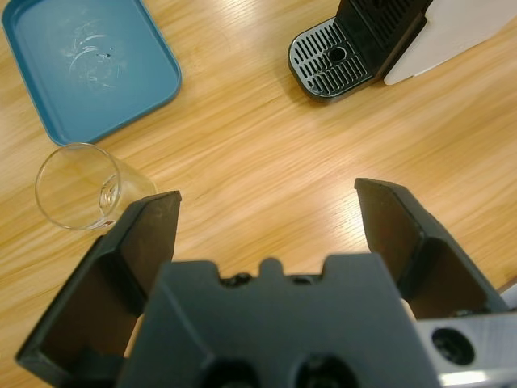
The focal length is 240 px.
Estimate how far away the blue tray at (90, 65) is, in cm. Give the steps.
Real size ≈ 17.2 cm
Opposite edges: (25, 84), (154, 24)
Size in pixels = √((154 - 25)² + (84 - 24)²) = 142 px
Depth = focal length × real size / size in pixels = 240 × 17.2 / 142 = 29.1 cm
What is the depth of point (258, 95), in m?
0.287
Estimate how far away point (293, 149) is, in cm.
28.2
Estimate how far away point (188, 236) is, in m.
0.272
